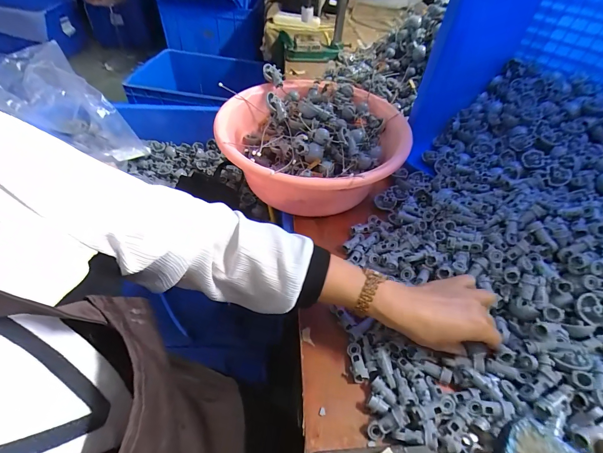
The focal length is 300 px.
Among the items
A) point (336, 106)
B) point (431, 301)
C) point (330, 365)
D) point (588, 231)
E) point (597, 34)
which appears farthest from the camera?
point (597, 34)

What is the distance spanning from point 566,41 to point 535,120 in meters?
0.260

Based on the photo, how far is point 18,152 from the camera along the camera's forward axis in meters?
0.194

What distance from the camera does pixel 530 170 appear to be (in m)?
0.564

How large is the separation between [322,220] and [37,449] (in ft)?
1.414

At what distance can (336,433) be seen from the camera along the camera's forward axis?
12.58 inches

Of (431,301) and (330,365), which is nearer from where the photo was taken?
(431,301)

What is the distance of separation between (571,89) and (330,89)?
56.7 cm

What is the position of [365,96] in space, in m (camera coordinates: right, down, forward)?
(0.130, -0.262, 0.614)

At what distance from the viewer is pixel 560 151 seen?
0.583m

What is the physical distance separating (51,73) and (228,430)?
0.881 meters

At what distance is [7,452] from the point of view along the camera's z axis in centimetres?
14.2

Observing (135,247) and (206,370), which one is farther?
(206,370)

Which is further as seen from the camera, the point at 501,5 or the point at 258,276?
the point at 501,5

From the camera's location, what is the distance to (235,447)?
0.360 m

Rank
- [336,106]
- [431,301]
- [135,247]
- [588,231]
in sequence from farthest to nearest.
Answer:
[336,106] > [588,231] > [431,301] > [135,247]

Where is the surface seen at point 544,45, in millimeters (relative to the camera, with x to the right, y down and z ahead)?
(601, -446, 754)

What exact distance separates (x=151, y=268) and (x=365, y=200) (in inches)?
16.08

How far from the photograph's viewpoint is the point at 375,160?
53.1cm

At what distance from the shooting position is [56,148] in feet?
0.729

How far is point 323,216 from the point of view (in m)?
0.530

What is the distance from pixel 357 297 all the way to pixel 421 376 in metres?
0.123

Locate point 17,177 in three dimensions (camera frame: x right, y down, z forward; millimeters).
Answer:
(-175, -30, 188)
